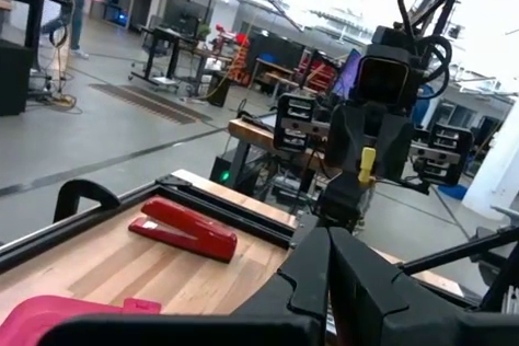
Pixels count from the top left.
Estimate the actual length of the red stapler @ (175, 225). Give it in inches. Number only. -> 6
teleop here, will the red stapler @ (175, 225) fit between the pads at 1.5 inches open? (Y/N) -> N.
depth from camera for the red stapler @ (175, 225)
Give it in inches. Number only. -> 24
